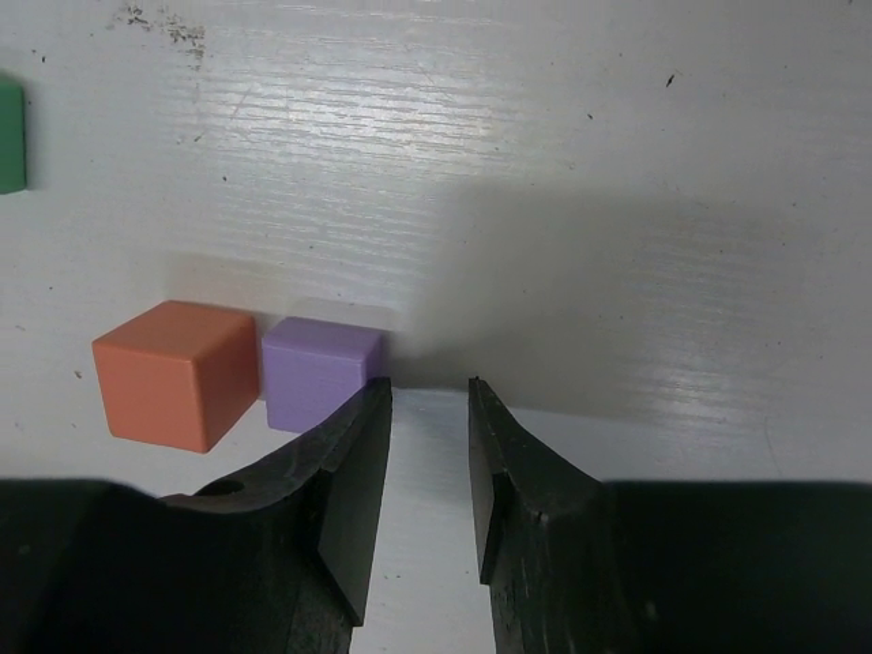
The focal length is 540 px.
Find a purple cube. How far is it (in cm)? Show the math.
Position in the image: (319, 361)
Edge pixels: (265, 375), (379, 375)
Apparent span = 379 - 265 = 114 px
Real span ≈ 3.1 cm
Depth = focal length · real span / apparent span = 540 · 3.1 / 114 = 14.7 cm
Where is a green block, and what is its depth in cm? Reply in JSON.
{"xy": [14, 162], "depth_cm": 14.5}
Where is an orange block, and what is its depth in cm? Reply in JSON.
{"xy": [177, 368], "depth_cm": 13.1}
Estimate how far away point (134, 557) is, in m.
0.036
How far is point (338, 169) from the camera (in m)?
0.134
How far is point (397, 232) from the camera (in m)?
0.138
